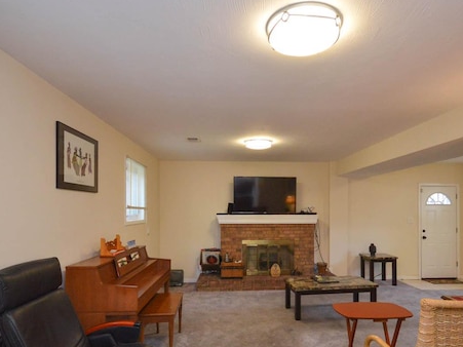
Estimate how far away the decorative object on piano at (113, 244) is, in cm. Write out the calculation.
Endpoints: (99, 247), (125, 247)
Real size ≈ 27.0 cm
Size in the image = 125 − 99 = 26 px
Focal length ≈ 330 px
Depth = focal length × real size / size in the image = 330 × 27.0 / 26 = 342.7 cm
